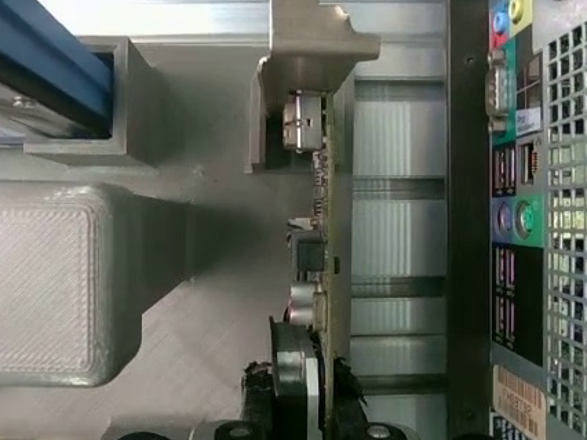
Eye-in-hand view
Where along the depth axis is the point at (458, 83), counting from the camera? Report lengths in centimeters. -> approximately 20.2 centimeters
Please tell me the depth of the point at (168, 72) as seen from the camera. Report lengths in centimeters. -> approximately 20.8 centimeters
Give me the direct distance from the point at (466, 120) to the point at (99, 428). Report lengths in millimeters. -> approximately 182 millimeters
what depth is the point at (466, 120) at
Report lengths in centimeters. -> approximately 20.2 centimeters
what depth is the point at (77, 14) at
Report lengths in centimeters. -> approximately 21.2 centimeters
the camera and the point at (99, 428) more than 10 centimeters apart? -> yes
